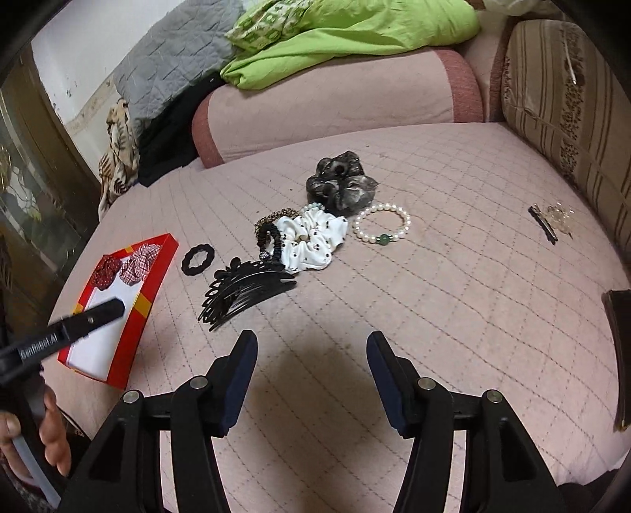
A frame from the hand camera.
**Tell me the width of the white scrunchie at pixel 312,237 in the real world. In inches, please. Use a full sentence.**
Measured across, the white scrunchie at pixel 312,237 comes to 2.7 in.

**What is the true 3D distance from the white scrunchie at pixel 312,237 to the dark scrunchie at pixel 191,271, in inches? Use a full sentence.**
A string stretched from the white scrunchie at pixel 312,237 to the dark scrunchie at pixel 191,271 would measure 7.2 in.

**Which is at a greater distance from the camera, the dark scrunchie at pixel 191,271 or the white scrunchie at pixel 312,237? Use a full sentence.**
Between the dark scrunchie at pixel 191,271 and the white scrunchie at pixel 312,237, the more distant from the lens is the dark scrunchie.

